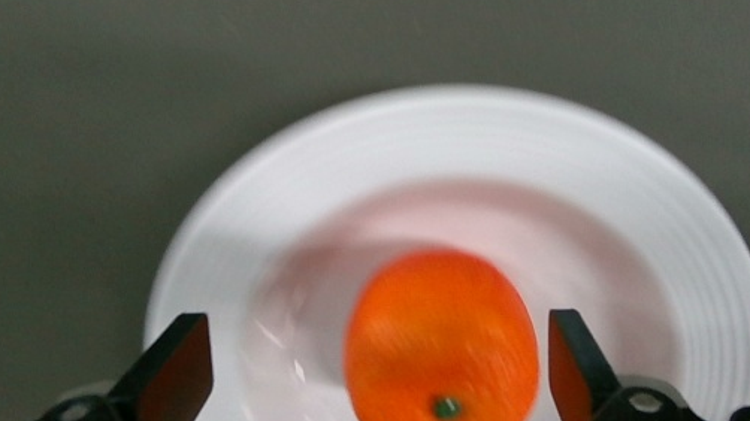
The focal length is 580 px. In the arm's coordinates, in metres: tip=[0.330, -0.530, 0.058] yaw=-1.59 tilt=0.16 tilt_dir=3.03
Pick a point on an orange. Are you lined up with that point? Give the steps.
Orange: at (441, 366)
Where the gripper would land: (383, 333)
Offset right in the picture ≈ 0.017 m
Offset up in the picture ≈ -0.007 m
Picture right, in the arm's axes = (cos(yaw), sin(yaw)) = (cos(-1.59), sin(-1.59)) = (-0.019, -1.000)
Picture up, in the arm's axes = (-sin(yaw), cos(yaw)) = (1.000, -0.019)
Move = offset right · picture right + offset up · picture up = 0.017 · (-0.019, -1.000) + (-0.007) · (1.000, -0.019) = (-0.007, -0.017) m
Goal = tip + move = (0.330, -0.530) + (-0.007, -0.017) = (0.323, -0.547) m
Distance to move = √((-0.007)² + (-0.017)²) = 0.018 m
Lined up (within 0.02 m)? 0.018 < 0.02, so yes
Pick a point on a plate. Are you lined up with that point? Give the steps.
Plate: at (525, 179)
Where the gripper would land: (383, 333)
Offset right in the picture ≈ 0.046 m
Offset up in the picture ≈ 0.037 m
Picture right, in the arm's axes = (cos(yaw), sin(yaw)) = (cos(-1.59), sin(-1.59)) = (-0.019, -1.000)
Picture up, in the arm's axes = (-sin(yaw), cos(yaw)) = (1.000, -0.019)
Move = offset right · picture right + offset up · picture up = 0.046 · (-0.019, -1.000) + 0.037 · (1.000, -0.019) = (0.036, -0.047) m
Goal = tip + move = (0.330, -0.530) + (0.036, -0.047) = (0.366, -0.577) m
Distance to move = √(0.036² + (-0.047)²) = 0.059 m
Lined up (within 0.02 m)? 0.059 ≥ 0.02, so no
